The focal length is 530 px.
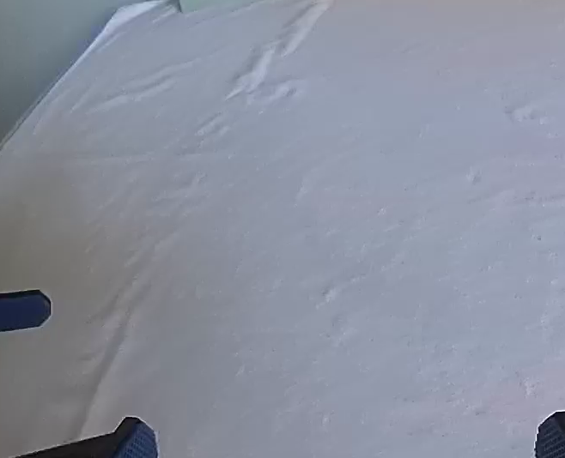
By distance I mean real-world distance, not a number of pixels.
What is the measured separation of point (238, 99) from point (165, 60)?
166mm

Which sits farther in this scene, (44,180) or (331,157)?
(44,180)

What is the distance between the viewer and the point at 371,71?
0.417 meters

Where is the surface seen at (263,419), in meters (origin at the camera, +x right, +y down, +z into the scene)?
(-0.011, 0.095, 0.255)

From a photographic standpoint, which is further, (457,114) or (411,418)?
(457,114)

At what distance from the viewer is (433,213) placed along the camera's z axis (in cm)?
30.4

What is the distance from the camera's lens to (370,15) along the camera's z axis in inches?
19.03

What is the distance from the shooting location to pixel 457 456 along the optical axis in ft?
0.691

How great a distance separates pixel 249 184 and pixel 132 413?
175mm

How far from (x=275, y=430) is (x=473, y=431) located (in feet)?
0.317

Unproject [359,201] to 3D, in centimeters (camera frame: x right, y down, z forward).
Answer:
(4.8, -1.8, 33.0)

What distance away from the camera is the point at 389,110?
0.378m

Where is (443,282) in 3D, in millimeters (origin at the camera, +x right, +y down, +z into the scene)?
(85, 28, 272)

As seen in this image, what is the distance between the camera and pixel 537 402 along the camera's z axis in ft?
0.695

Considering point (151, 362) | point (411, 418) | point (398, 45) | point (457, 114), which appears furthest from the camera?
point (398, 45)

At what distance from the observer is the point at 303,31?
0.504 meters

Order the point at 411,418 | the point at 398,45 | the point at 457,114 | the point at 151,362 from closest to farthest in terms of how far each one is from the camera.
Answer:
the point at 411,418
the point at 151,362
the point at 457,114
the point at 398,45

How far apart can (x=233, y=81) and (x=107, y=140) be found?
13.1 cm

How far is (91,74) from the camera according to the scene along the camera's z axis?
2.039 feet

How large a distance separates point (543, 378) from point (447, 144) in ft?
0.564

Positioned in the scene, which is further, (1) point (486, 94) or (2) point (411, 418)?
(1) point (486, 94)

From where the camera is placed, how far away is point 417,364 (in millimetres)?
247

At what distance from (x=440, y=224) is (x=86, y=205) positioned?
0.286 m
